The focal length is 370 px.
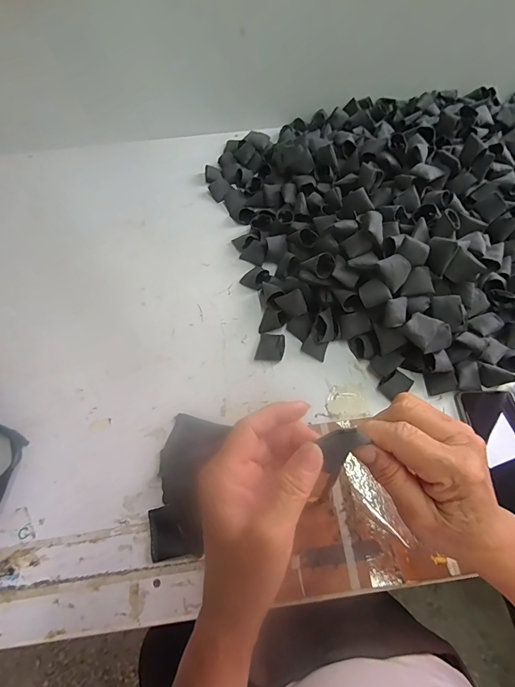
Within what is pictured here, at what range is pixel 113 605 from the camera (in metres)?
0.380

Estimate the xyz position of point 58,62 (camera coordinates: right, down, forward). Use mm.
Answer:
(-396, -560, 761)

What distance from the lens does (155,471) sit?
0.452m

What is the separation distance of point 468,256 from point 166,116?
726mm

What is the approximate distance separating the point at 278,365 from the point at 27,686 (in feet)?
3.892

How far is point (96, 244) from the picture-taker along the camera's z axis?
0.667 m

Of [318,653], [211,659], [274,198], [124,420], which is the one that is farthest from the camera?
[274,198]

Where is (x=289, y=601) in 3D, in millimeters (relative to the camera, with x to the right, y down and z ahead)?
(34, 267, 369)

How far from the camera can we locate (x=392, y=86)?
2.702ft

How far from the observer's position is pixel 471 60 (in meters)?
0.764

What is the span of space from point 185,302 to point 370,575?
1.447ft

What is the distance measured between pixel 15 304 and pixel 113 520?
388 mm

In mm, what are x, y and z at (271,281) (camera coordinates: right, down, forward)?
(22, -95, 567)

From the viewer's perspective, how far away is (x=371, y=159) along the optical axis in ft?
2.053

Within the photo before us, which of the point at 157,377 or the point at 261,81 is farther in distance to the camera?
the point at 261,81

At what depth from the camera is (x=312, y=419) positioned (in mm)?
473

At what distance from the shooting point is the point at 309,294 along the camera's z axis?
52.4cm

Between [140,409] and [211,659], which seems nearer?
[211,659]

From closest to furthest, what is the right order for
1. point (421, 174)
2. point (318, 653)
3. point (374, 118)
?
point (318, 653), point (421, 174), point (374, 118)

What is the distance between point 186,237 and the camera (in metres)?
0.667

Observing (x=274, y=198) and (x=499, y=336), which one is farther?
(x=274, y=198)

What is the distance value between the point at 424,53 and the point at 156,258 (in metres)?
0.706

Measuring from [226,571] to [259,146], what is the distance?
73.9 centimetres
